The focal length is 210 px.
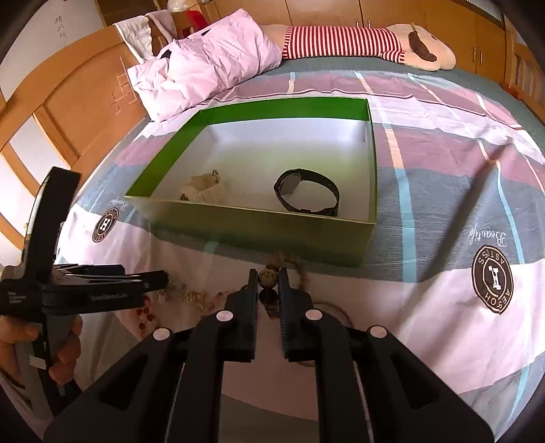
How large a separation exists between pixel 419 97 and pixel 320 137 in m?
0.337

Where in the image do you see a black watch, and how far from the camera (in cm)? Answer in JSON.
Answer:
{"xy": [306, 196], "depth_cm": 24.1}

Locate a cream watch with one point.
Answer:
[202, 187]

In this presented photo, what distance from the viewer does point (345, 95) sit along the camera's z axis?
0.393 metres

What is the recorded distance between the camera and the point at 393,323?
138 mm

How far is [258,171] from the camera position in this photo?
0.287 m

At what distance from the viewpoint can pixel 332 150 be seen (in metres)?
0.279

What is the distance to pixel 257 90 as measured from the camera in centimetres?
51.3

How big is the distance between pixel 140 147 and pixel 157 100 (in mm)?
177

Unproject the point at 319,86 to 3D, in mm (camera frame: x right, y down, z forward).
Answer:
(129, -344, 444)

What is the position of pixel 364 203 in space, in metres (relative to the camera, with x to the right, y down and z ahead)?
(0.106, -0.020, 0.214)

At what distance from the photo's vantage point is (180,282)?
0.698 feet

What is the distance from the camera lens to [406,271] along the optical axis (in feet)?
0.529

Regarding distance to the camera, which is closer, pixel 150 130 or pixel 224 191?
pixel 224 191

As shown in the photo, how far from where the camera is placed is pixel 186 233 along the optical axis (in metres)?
0.241

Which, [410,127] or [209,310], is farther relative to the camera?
[410,127]

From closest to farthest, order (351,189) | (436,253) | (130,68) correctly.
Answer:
(436,253) → (351,189) → (130,68)

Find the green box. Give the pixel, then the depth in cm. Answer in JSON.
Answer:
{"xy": [245, 235], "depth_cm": 19.1}

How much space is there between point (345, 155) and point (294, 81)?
1.274ft

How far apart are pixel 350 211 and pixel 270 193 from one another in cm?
9.9
